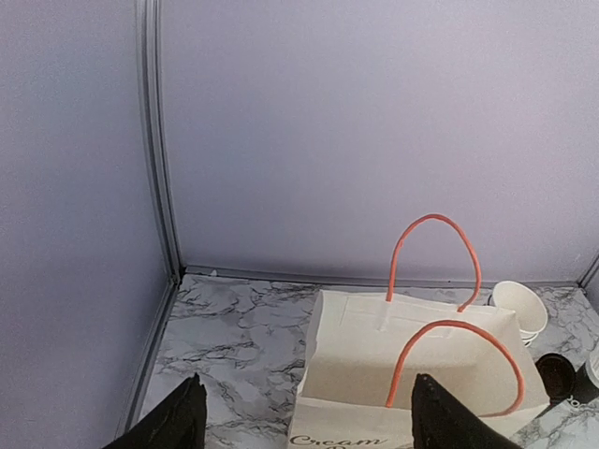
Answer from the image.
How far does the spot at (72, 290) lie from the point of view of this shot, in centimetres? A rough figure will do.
32

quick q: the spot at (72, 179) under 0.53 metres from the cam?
Yes

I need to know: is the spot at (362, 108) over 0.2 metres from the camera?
Yes

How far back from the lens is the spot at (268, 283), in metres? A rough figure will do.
0.65

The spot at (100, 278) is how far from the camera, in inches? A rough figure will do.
15

